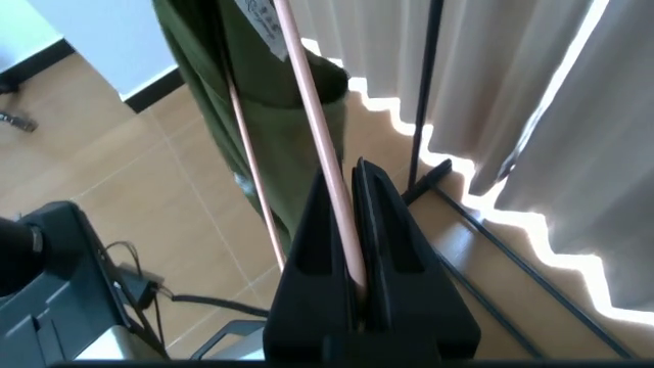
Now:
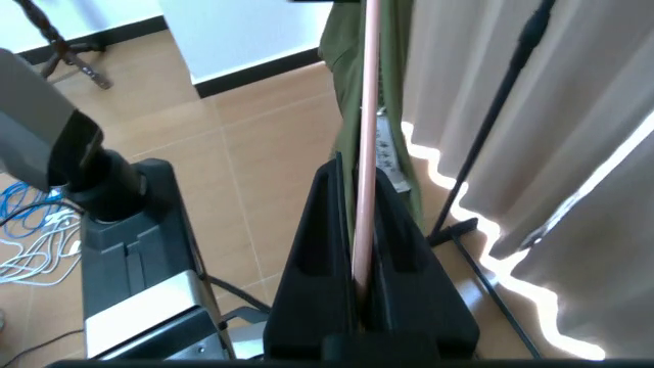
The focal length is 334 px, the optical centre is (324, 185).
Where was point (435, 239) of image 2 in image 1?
[414, 193]
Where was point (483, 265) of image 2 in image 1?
[466, 205]
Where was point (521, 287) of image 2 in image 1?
[508, 218]
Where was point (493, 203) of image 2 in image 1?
[461, 140]
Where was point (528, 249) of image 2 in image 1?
[506, 178]
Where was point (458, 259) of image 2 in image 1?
[441, 206]
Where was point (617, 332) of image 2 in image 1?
[609, 237]
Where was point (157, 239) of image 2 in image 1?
[71, 299]
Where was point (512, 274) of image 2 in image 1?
[496, 207]
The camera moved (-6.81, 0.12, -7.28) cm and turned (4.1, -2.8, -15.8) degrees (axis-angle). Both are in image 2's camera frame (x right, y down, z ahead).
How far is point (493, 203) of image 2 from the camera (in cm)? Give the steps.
Match in image 1: (461, 140)
Lens distortion: small
Corrected for the turn = (461, 140) rotated by (-4.1, 2.8, 15.8) degrees = (484, 205)
Disparity in x = 484 - 493 = -9 px, too small to triangulate
Depth by eye ≈ 100.5 cm
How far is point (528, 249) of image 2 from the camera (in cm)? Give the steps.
Match in image 1: (506, 178)
Lens distortion: small
Corrected for the turn = (506, 178) rotated by (-4.1, 2.8, 15.8) degrees = (520, 256)
Disparity in x = 520 - 528 = -8 px, too small to triangulate
Depth by eye ≈ 97.2 cm
